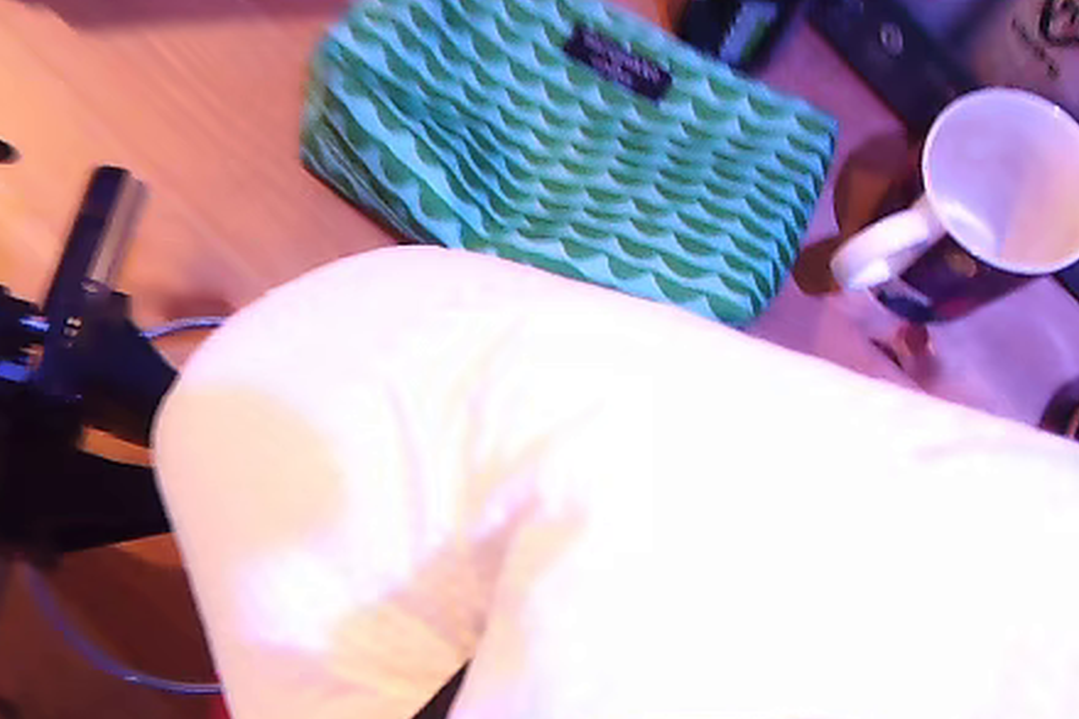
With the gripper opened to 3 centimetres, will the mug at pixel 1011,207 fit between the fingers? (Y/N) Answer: N.
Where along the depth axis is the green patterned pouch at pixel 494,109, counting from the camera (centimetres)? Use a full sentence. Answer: Along the camera's viewing axis, the green patterned pouch at pixel 494,109 is 50.0 centimetres out.
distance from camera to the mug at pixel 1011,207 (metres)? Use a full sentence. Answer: From where the picture was taken, the mug at pixel 1011,207 is about 0.462 metres away.
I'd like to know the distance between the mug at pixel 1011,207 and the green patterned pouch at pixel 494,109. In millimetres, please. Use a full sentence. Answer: The real-world distance between the mug at pixel 1011,207 and the green patterned pouch at pixel 494,109 is approximately 226 millimetres.
